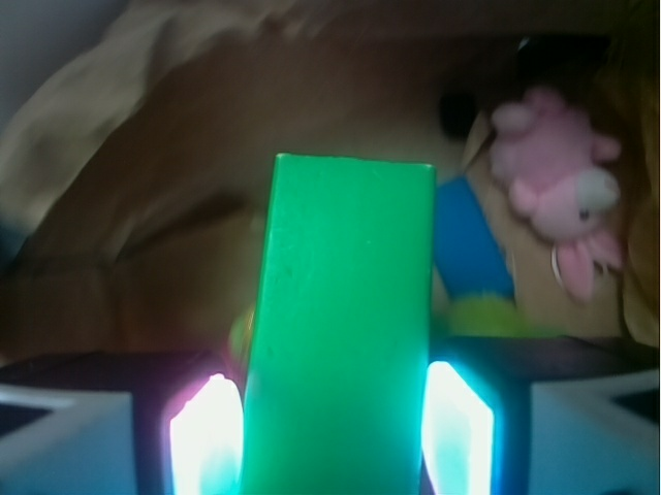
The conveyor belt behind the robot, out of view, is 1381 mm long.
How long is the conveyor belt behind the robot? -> The conveyor belt is 1381 mm long.
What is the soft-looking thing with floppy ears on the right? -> A stuffed toy animal
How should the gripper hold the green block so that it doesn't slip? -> Firmly and evenly on both sides
In the actual world, point x=559, y=325 is how far from the pink plush toy at x=559, y=191? -> About 2.9 in
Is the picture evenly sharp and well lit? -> No, it's rather dim and blurry, with bright glare near the gripper's fingertips.
So how far away from us is the pink plush toy at x=559, y=191 in this picture? -> About 5.7 in
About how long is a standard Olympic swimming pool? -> 50 metres
